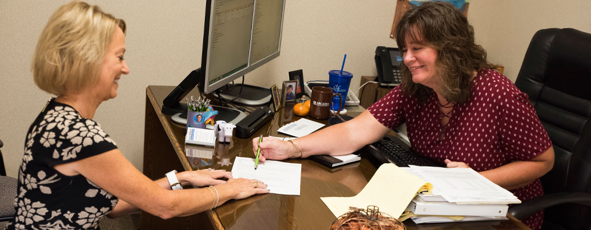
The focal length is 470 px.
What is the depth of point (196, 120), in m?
1.606
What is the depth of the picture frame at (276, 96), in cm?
202.9
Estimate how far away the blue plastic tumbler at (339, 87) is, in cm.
218.4
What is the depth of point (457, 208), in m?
1.139
